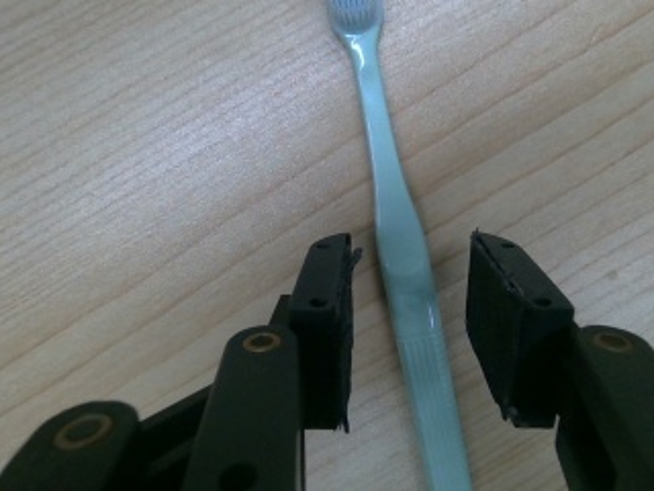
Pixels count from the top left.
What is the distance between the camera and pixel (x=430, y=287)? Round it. 11 cm
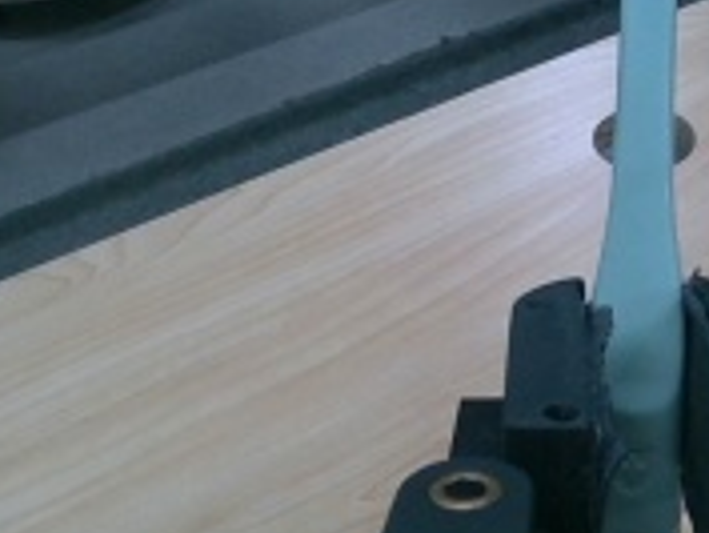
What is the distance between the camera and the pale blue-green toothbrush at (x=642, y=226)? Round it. 9 cm
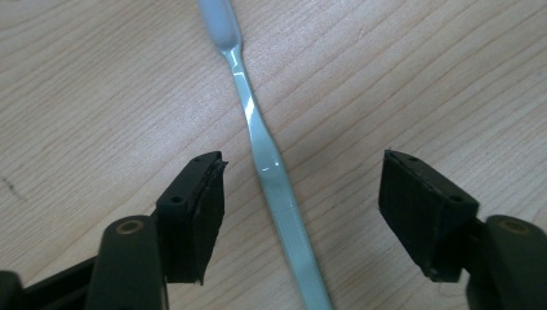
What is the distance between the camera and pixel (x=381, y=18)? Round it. 12 cm
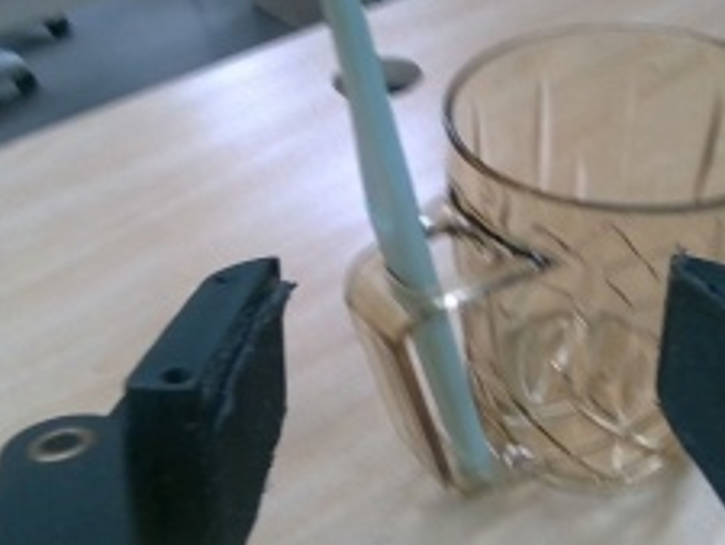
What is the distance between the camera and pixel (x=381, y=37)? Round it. 43 cm
